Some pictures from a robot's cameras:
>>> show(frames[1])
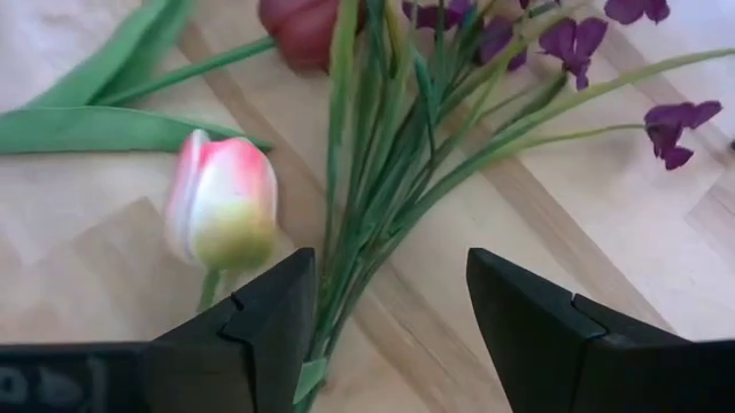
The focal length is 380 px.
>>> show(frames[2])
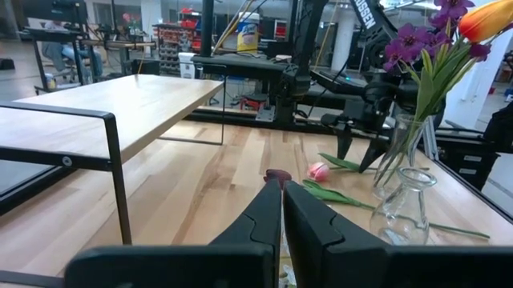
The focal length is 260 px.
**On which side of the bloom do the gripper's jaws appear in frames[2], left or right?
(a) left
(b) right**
(a)

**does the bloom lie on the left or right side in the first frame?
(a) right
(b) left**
(b)

